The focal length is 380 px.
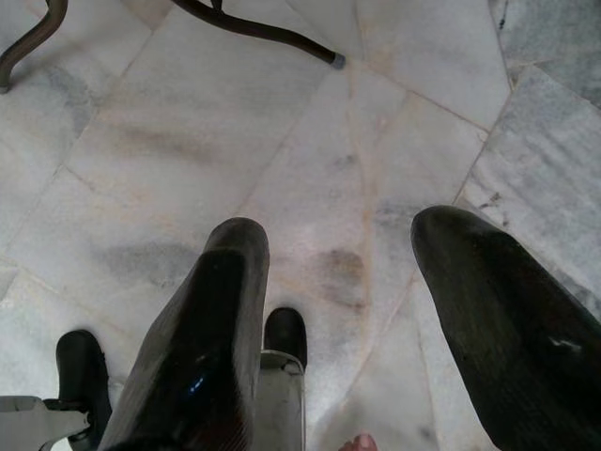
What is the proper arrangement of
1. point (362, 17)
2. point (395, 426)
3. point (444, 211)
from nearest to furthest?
1. point (444, 211)
2. point (395, 426)
3. point (362, 17)

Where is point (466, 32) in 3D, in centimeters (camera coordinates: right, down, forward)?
(30.9, -35.5, 71.3)

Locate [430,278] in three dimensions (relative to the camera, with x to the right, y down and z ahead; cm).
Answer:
(3.2, 1.4, 9.5)

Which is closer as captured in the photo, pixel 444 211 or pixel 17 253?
pixel 444 211

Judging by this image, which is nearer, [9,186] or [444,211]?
[444,211]

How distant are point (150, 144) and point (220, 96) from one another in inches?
5.93

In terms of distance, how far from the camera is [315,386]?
0.62 meters

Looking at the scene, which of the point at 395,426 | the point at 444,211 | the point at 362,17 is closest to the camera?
the point at 444,211

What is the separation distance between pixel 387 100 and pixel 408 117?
0.167 feet

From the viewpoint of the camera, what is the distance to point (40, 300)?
2.100 ft

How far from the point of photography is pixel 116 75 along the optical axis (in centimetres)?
69.3

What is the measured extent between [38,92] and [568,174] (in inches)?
38.26

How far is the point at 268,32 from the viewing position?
0.59 meters

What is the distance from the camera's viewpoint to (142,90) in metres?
0.69

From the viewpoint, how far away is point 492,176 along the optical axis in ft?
2.23

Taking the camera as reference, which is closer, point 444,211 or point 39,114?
point 444,211

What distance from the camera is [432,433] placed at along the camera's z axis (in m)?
0.62

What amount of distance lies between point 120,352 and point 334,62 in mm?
626

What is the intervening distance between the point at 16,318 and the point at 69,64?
0.46m

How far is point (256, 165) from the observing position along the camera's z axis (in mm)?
671

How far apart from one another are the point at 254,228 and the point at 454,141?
67.4cm

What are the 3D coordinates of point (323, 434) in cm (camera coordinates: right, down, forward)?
(3.5, 34.6, 61.7)

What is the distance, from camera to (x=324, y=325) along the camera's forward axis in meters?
0.64
